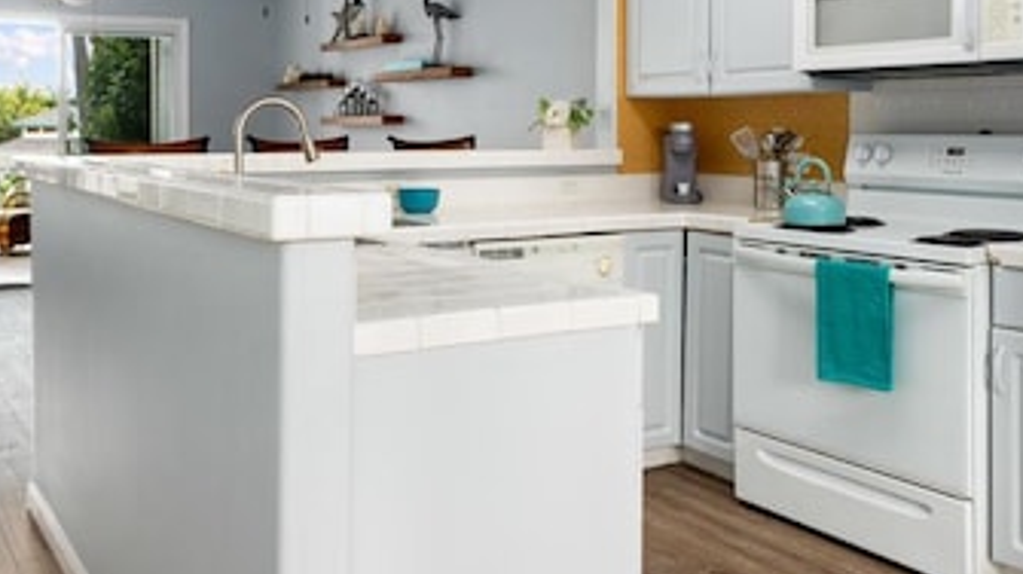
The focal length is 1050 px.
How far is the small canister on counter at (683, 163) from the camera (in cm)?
430.1
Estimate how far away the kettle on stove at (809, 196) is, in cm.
324.0
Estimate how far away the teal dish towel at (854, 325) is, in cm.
292.8
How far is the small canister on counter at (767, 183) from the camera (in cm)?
393.9
